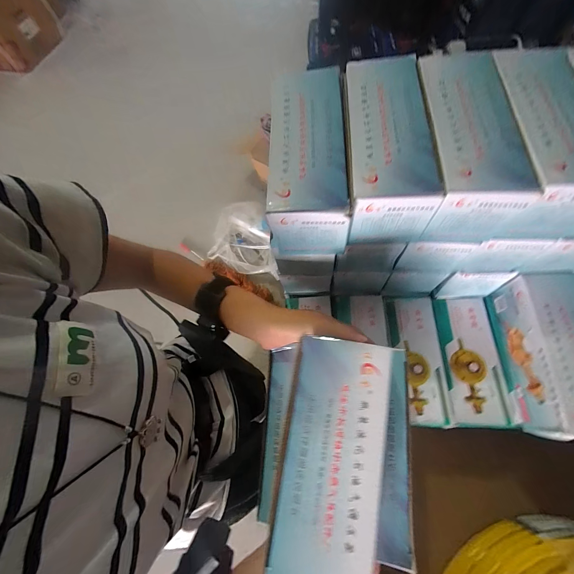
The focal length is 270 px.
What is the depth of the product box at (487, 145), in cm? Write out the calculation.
Endpoints: (475, 52), (480, 241)
True size ≈ 20.1 cm
Apparent size = √((480 - 475)² + (241 - 52)²) = 189 px
Distance = focal length · true size / apparent size = 270 · 20.1 / 189 = 28.7 cm
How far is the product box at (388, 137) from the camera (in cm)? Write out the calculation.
Endpoints: (394, 56), (398, 242)
True size ≈ 20.1 cm
Apparent size = √((398 - 394)² + (242 - 56)²) = 186 px
Distance = focal length · true size / apparent size = 270 · 20.1 / 186 = 29.2 cm
